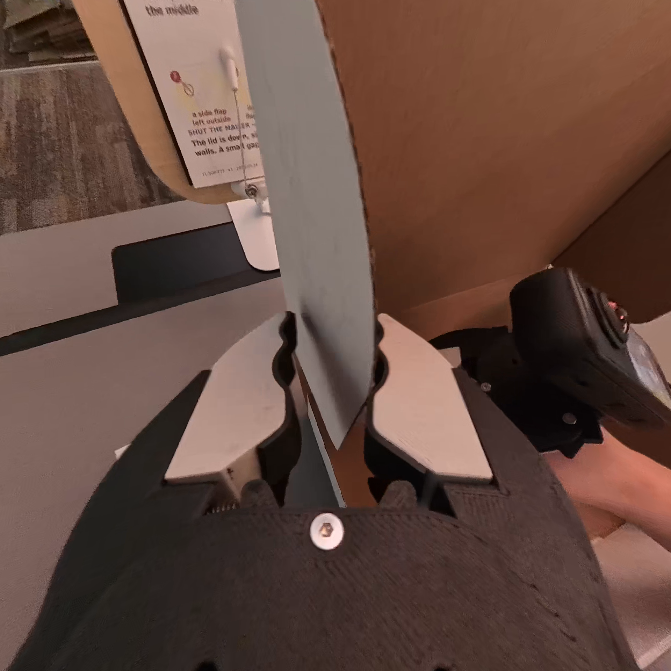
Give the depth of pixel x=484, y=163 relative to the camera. 0.152 m.
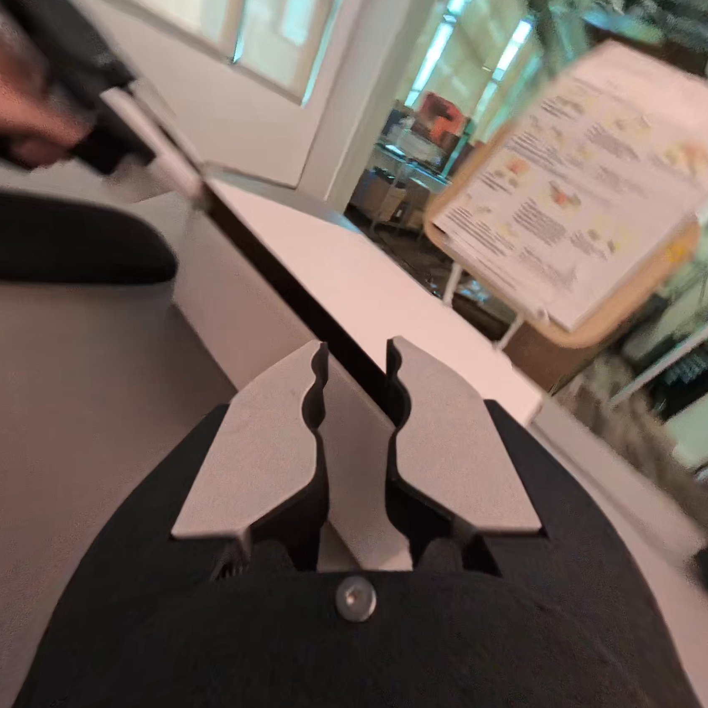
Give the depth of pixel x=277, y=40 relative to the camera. 2.717 m.
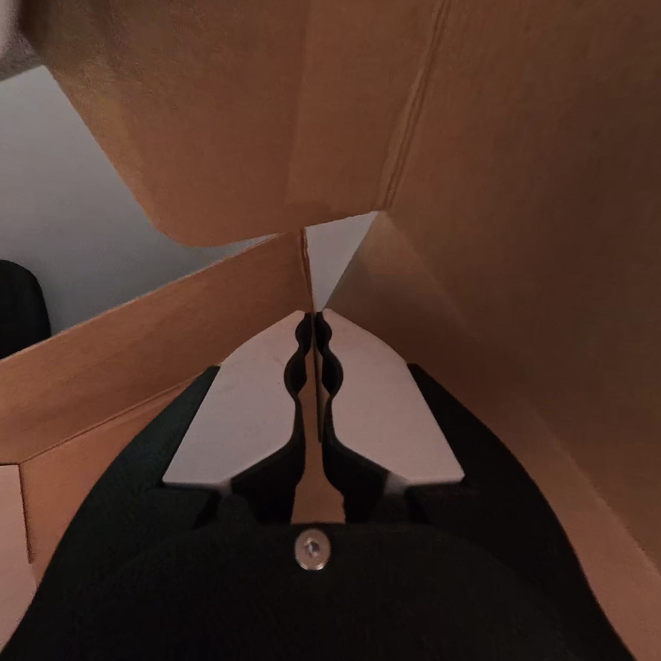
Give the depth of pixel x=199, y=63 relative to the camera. 0.078 m.
